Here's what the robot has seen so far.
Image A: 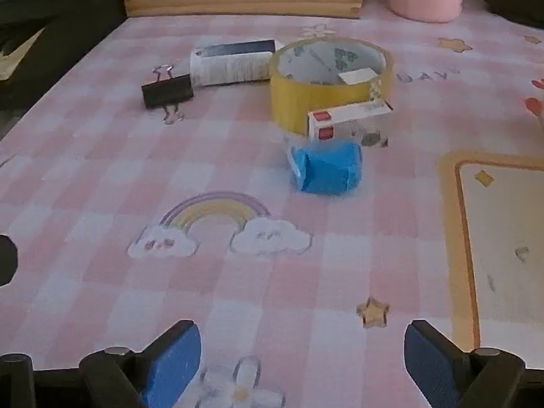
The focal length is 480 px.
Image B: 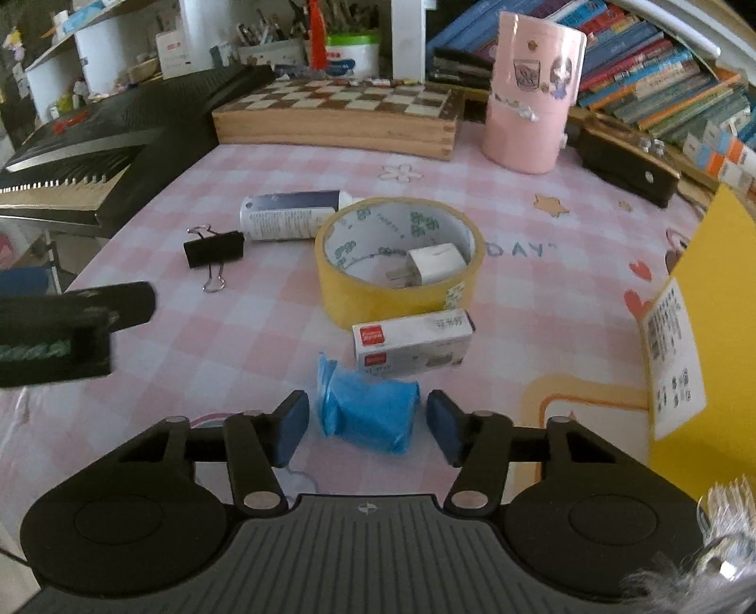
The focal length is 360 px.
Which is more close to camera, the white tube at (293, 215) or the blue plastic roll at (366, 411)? The blue plastic roll
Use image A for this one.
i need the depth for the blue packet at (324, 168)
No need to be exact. Approximately 11 inches
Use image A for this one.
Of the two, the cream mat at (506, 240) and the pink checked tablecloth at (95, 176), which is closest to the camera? The cream mat
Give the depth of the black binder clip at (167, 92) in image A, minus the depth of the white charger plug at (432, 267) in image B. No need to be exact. 7 inches
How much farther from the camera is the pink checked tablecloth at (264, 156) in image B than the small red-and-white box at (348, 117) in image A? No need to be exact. 2 inches
